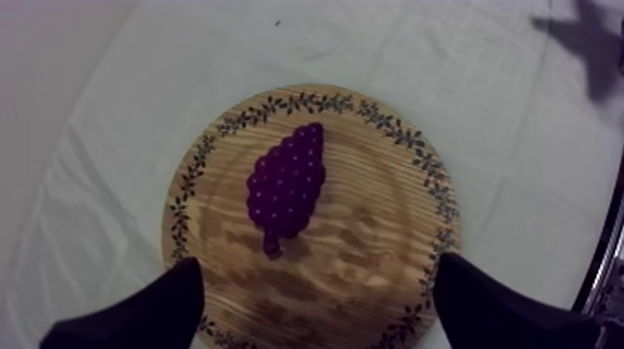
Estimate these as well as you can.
<question>Distance of the spot at pixel (459, 200) from the lens?</question>
<answer>34.5 centimeters</answer>
<question>Locate the board and estimate the distance from the camera (centimeters). Write N/A for anything that's not in the picture.</question>
<answer>(371, 252), 35.5 centimeters</answer>
<question>Tell me the distance from the camera to the grapes. Write N/A for anything that's not in the picture.</question>
<answer>37.1 centimeters</answer>
